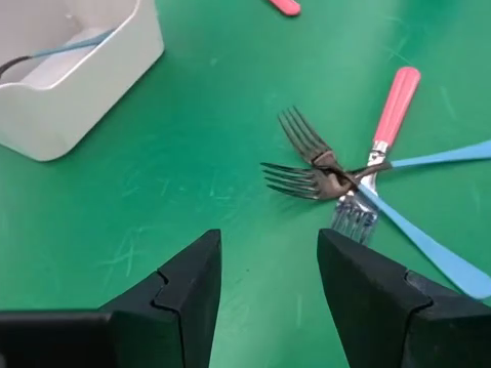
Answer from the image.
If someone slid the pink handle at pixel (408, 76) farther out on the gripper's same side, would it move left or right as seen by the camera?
Right

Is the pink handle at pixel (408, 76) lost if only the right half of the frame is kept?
No

